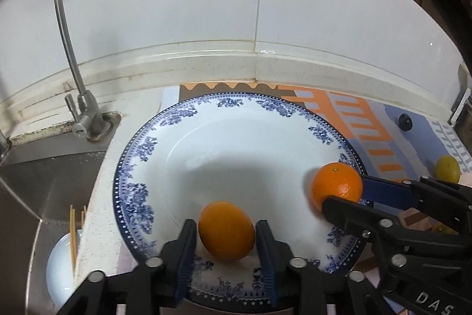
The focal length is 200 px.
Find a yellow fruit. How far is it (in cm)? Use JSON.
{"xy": [227, 233], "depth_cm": 10.5}
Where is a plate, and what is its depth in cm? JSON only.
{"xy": [254, 152], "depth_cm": 18.0}
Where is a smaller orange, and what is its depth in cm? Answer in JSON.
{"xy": [335, 178], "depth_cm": 12.1}
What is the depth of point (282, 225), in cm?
13.6
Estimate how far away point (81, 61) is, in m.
0.219
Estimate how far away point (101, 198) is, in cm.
14.8
